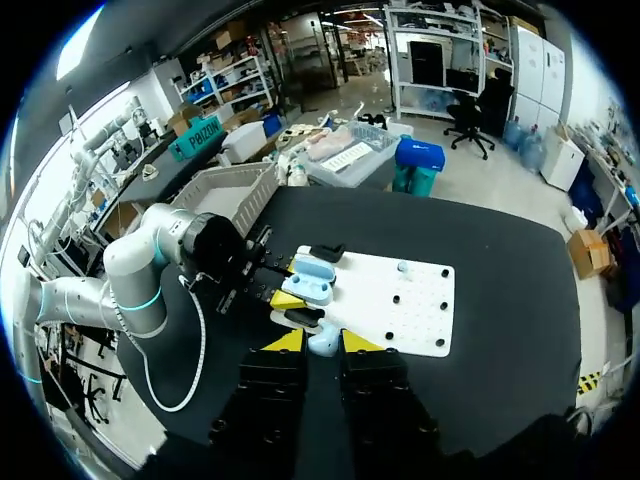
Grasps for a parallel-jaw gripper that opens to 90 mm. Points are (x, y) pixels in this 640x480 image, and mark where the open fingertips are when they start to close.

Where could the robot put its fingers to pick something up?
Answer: [[272, 316], [293, 254]]

